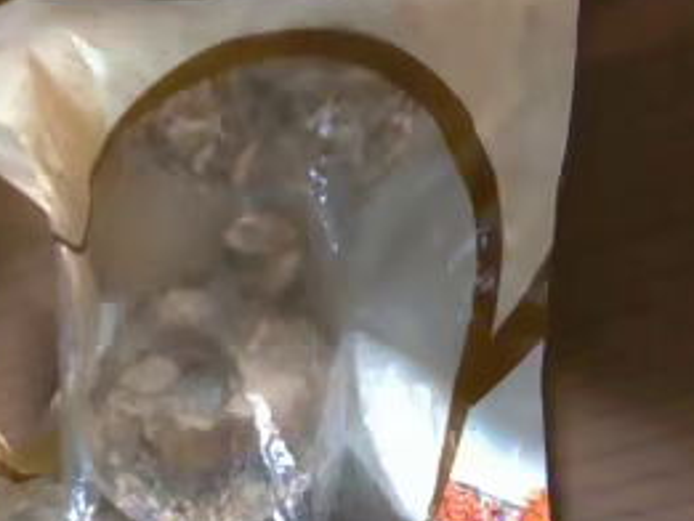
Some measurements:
Hey, which is nearer the camera, pixel column 565, row 65 or pixel column 190, row 91?
Going with pixel column 190, row 91.
Checking: how far is pixel column 559, row 368 from my camera right now?
The camera is 17.6 centimetres from pixel column 559, row 368.
What's the z-distance of pixel column 599, row 429 from the camera?
Pixel column 599, row 429 sits about 17.3 centimetres away.
Give the depth of pixel column 150, row 235 relative to the camera.
15.2 centimetres.
depth of pixel column 426, row 514
About 16.0 centimetres from the camera.
How far from the camera would you say pixel column 437, row 487 is?
Its depth is about 15.9 centimetres.
